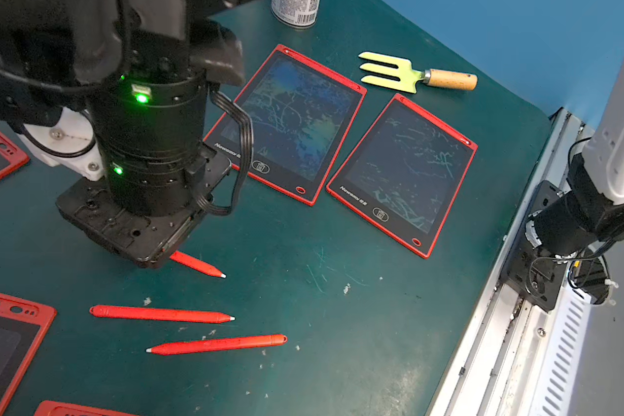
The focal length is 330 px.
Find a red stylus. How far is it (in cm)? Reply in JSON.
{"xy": [275, 338], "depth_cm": 29.9}
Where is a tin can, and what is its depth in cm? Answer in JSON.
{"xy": [294, 4], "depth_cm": 48.5}
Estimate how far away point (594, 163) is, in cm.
32.1
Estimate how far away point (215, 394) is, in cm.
27.1
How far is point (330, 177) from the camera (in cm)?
39.7
